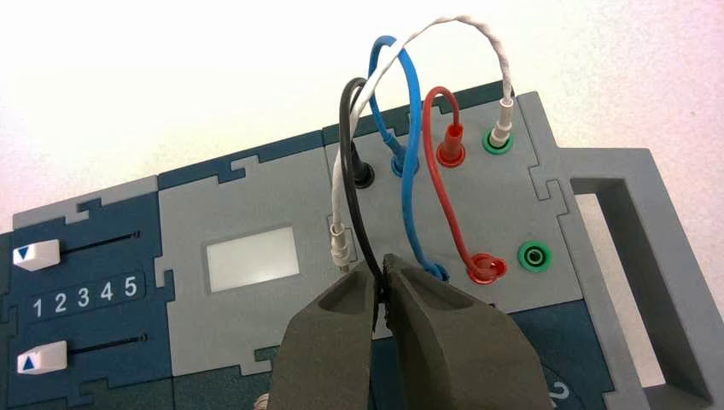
From this vantage point, how far off is the grey panel @ (256, 205)?
Roughly 19.2 cm
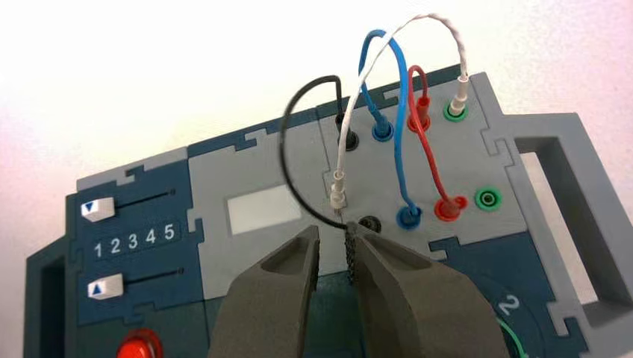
From this vantage point, how far off is the white plug @ (337, 197)?
Roughly 17.2 cm
